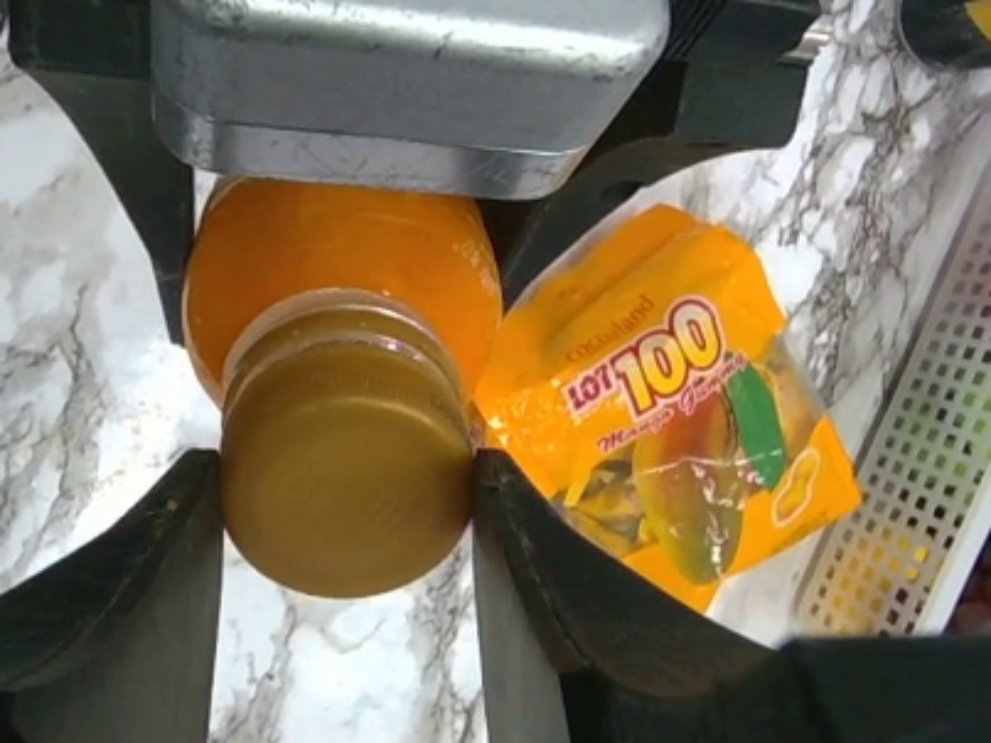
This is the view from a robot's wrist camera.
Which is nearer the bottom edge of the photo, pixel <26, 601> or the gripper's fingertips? pixel <26, 601>
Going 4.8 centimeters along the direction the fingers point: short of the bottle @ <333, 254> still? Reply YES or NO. NO
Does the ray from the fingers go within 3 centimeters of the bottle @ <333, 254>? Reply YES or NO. YES
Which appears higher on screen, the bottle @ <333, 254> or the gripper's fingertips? the bottle @ <333, 254>
